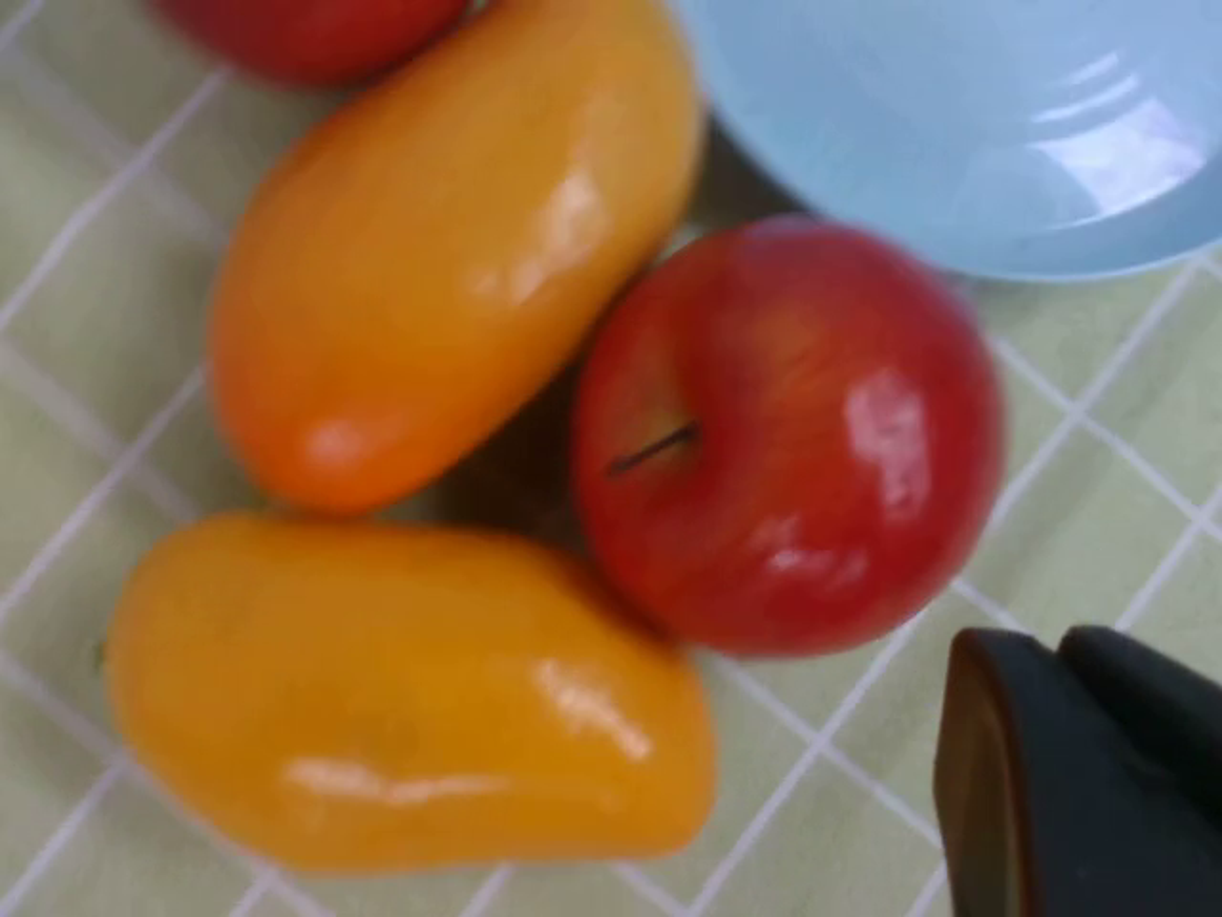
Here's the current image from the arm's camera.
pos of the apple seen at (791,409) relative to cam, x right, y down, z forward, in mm (32, -11, 195)
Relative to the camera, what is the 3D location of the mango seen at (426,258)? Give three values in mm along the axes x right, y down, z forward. (-32, -39, 207)
